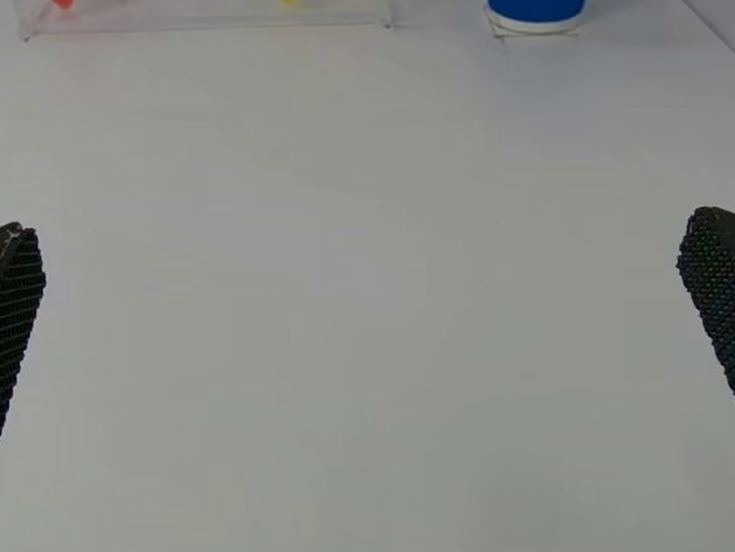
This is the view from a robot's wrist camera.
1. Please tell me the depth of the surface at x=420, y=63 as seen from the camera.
Approximately 49.2 cm.
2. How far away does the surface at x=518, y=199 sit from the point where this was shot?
Approximately 38.0 cm.
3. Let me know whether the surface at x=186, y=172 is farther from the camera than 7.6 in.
Yes.
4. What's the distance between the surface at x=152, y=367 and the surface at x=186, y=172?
Approximately 13.0 cm.
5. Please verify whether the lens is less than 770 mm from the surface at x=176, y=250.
Yes.
